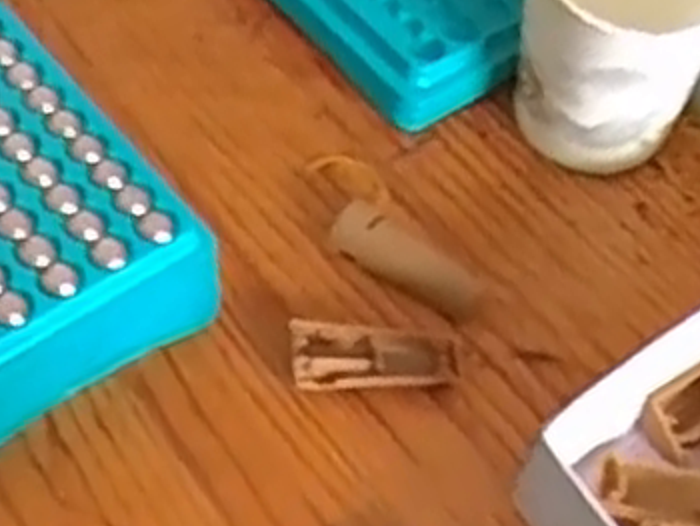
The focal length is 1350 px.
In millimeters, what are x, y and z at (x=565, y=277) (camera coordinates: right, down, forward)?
(68, 4, 436)

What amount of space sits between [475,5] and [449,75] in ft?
0.108

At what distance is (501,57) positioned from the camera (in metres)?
0.467

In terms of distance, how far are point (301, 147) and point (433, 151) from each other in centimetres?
4.5

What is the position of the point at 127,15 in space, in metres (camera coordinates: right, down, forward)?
(-0.079, -0.088, 0.472)

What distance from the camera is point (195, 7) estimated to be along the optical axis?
0.483m

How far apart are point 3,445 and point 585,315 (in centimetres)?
18.3

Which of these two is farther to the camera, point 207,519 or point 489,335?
point 489,335

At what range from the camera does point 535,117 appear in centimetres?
45.7

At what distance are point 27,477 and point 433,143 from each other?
178 millimetres

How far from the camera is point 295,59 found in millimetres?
473

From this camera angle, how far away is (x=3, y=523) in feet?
1.186

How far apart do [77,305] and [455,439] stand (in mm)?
116

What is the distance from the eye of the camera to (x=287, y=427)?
1.263ft

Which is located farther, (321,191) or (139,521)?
(321,191)

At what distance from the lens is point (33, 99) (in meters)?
0.394

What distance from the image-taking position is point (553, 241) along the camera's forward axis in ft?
1.454

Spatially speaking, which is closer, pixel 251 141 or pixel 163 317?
pixel 163 317

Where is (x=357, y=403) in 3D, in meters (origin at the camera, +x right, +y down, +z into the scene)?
(0.002, 0.040, 0.393)

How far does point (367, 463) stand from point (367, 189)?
9.7cm

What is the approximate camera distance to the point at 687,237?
451 mm
